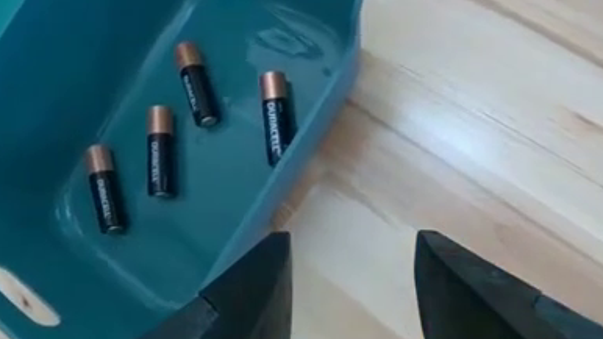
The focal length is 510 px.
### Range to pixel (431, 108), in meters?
0.253

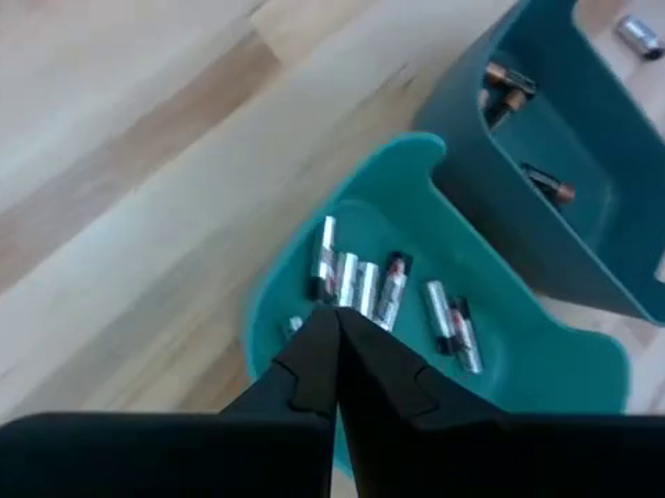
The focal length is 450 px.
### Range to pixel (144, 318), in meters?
0.227

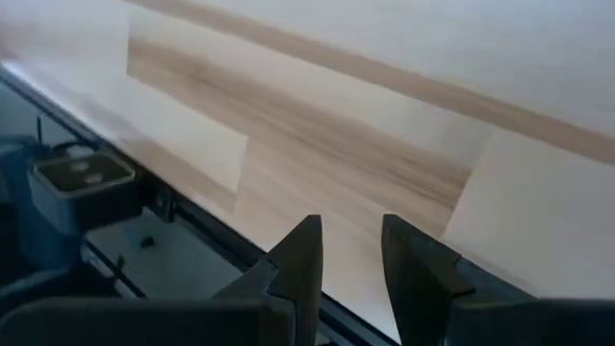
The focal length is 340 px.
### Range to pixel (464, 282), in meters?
0.063

